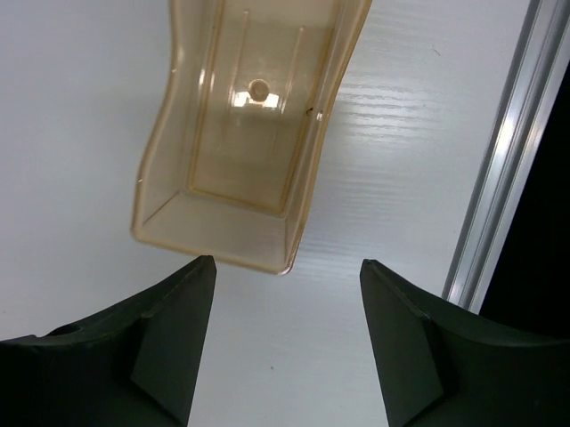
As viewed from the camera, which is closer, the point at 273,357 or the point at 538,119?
the point at 538,119

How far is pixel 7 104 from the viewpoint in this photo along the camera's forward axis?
0.674 feet

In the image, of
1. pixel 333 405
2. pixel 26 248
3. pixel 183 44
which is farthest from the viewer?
pixel 333 405

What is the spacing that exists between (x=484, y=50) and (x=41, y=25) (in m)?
0.245

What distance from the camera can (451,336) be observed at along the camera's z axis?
6.8 centimetres

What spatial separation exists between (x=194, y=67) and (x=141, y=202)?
84 millimetres

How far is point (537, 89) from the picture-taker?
200mm

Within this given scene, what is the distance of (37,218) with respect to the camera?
232 mm

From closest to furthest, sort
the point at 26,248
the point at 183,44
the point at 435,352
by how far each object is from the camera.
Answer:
1. the point at 435,352
2. the point at 183,44
3. the point at 26,248

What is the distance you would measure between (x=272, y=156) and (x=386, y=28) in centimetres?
9.4

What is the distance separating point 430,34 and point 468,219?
11.6 centimetres

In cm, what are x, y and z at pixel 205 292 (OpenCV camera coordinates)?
(-3.3, 2.8, 13.4)

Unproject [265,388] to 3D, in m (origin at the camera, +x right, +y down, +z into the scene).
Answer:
(-0.021, 0.140, 0.285)

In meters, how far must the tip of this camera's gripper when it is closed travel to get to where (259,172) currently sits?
0.087

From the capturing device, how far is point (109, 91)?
7.97 inches

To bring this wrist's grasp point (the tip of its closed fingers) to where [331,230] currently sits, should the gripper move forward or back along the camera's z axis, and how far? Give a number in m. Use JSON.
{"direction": "forward", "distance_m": 0.084}

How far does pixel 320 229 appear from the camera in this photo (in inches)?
9.16

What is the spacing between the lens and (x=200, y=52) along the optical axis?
0.636 ft

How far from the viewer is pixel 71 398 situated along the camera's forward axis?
0.056 meters

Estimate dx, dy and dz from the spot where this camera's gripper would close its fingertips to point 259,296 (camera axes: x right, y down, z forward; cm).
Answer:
(-2.0, 3.5, 10.4)

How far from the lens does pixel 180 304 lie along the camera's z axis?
0.103m

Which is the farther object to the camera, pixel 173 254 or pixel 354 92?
pixel 173 254

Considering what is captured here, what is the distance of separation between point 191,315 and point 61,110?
0.168 meters

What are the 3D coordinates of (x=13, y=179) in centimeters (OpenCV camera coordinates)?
(-17.8, -2.5, 22.2)

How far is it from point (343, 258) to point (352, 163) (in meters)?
0.066

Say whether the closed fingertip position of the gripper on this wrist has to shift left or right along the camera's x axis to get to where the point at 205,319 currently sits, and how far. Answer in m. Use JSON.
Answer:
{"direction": "left", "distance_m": 0.030}
